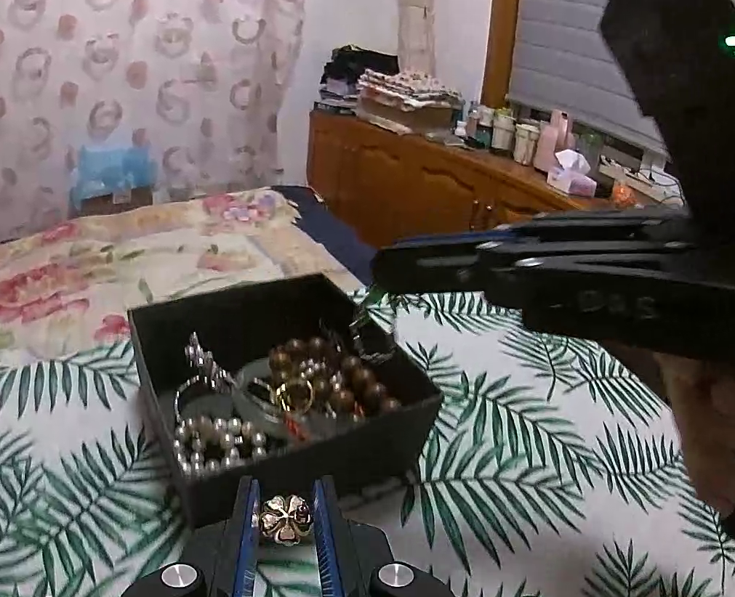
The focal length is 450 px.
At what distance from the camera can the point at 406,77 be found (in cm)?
179.3

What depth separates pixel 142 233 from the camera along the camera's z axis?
1.118 metres

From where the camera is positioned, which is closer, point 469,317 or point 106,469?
point 106,469

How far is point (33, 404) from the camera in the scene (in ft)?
0.717

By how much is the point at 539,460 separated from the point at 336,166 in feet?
6.532

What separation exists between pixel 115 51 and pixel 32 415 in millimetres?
1898

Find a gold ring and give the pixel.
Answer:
(293,396)

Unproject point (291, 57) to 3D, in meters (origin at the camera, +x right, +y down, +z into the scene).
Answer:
(-0.307, -1.195, 1.938)

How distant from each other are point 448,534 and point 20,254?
1.266m

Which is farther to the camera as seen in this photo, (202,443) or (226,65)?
(226,65)

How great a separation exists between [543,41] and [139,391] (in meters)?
1.979

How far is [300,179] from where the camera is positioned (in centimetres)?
231.0

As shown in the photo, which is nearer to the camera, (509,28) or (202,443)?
(202,443)

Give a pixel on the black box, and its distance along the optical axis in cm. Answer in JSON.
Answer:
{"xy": [331, 444], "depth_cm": 17.7}

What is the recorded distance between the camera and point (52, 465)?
0.185 metres

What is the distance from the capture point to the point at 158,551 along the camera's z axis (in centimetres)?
16.3

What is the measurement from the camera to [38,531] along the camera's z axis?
0.494 feet

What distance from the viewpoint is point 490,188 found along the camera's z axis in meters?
1.428

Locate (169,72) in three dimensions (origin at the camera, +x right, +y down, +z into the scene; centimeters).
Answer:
(-80.2, -104.2, 166.3)

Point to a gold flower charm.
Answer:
(283, 521)
